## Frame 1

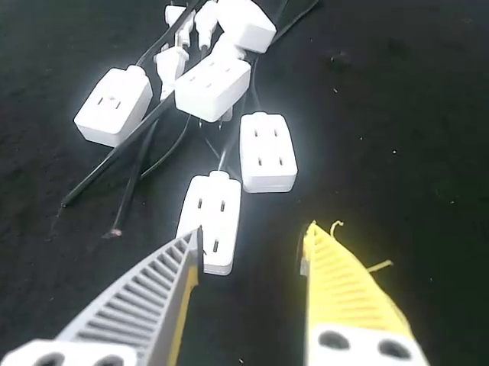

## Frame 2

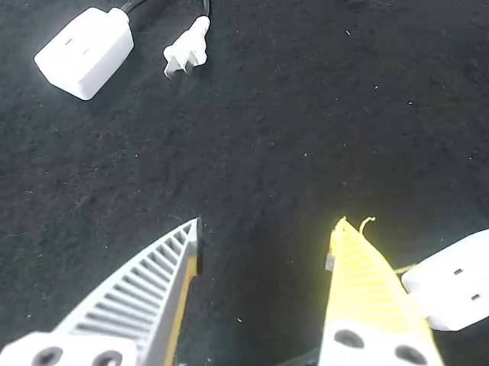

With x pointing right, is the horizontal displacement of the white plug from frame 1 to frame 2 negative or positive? negative
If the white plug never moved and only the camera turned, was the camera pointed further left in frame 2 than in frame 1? no
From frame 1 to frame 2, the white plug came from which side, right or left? right
